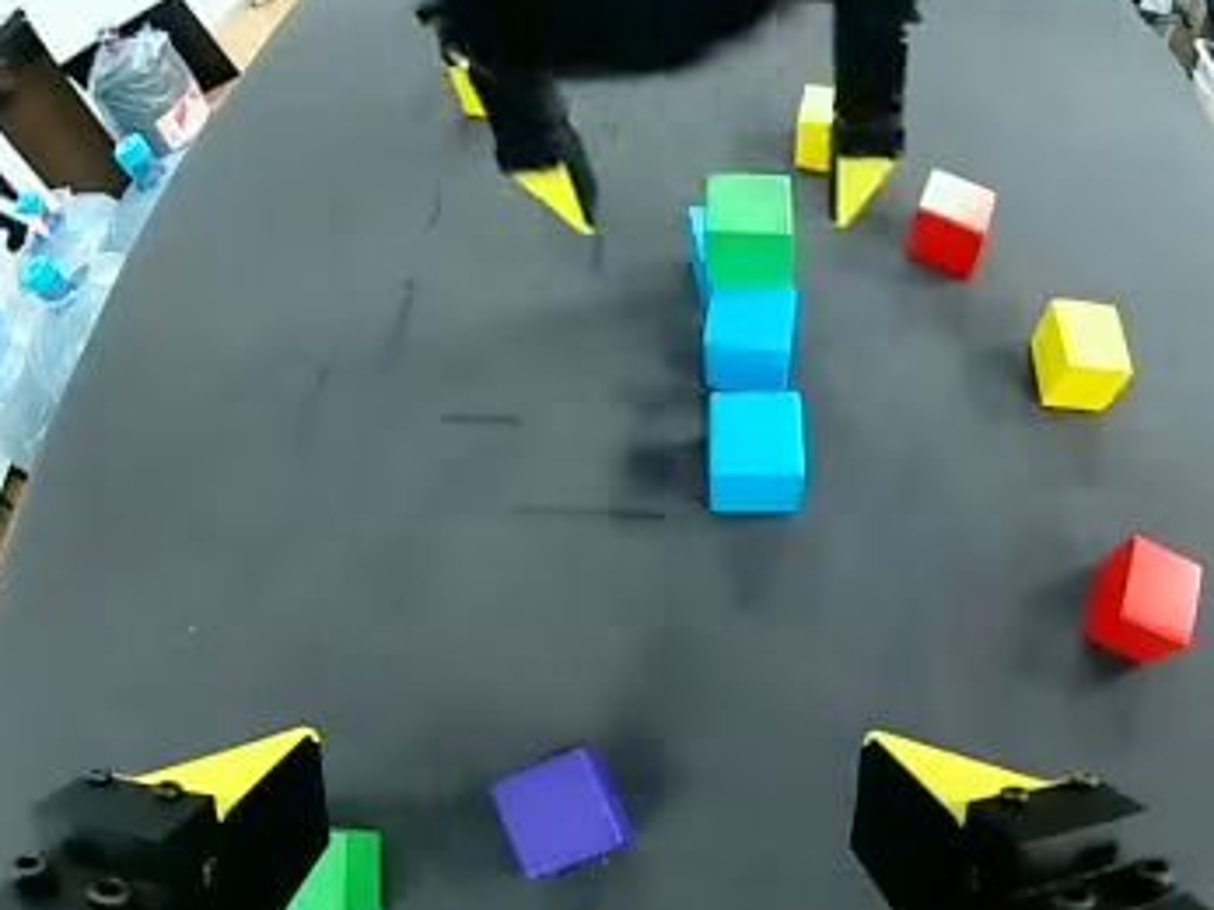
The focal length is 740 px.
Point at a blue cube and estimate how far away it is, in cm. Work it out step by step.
Pixel: (757, 460)
Endpoints: (759, 393), (759, 512)
Size in pixels = 512 - 393 = 119 px
Actual size ≈ 3.9 cm
Distance = focal length × actual size / size in pixels = 740 × 3.9 / 119 = 24.3 cm
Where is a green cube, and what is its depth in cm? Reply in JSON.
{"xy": [337, 894], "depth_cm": 18.6}
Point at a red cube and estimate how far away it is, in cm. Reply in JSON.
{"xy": [1149, 582], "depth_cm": 18.3}
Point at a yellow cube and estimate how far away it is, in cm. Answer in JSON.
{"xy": [1086, 369], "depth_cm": 21.9}
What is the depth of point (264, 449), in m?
0.296
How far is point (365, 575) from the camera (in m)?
0.262
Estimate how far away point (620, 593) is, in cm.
24.4
